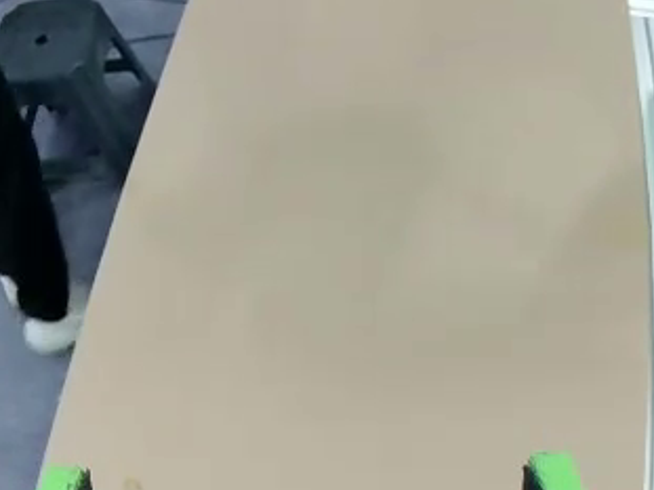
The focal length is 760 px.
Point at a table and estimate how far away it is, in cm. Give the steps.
Position in the image: (396, 173)
Endpoints: (90, 312), (651, 315)
Apparent size = √((651 − 90)² + (315 − 312)²) = 561 px
Physical size ≈ 60.2 cm
Depth = focal length × physical size / apparent size = 760 × 60.2 / 561 = 81.6 cm
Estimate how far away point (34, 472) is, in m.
1.659
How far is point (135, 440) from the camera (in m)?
0.746
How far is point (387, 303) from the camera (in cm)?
78.1
